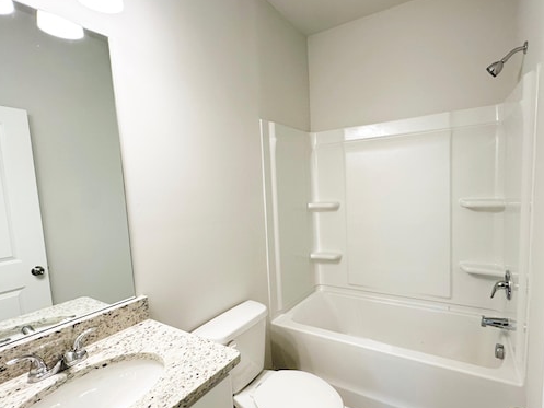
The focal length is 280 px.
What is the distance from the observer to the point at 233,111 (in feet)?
5.68

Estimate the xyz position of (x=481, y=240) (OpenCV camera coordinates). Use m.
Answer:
(1.43, 0.25, 1.76)

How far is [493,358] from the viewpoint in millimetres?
1593

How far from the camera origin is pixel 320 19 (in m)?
2.17

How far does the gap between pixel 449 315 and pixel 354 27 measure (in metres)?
2.29

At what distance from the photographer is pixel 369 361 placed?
158 cm

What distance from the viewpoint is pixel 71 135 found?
1154 millimetres

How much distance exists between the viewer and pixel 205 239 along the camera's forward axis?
5.11ft

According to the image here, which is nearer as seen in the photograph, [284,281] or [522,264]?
[522,264]

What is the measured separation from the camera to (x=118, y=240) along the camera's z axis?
126cm

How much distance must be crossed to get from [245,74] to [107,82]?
0.84 meters

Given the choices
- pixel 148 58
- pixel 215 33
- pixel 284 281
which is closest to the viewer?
pixel 148 58

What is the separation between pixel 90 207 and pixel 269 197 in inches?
41.4

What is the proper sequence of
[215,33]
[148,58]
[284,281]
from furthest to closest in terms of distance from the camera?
[284,281], [215,33], [148,58]

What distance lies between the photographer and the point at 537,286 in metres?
0.94

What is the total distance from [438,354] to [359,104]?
1978 millimetres

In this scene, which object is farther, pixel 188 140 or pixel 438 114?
pixel 438 114

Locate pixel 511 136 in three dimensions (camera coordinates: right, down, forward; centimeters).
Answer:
(129, -36, 139)

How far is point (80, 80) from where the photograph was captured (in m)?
1.17

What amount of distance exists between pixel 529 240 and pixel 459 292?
914mm

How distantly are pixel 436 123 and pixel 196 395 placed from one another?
2041 mm

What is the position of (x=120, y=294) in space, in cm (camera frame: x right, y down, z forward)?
(-61, 38, 123)

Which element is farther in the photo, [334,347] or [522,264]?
[334,347]
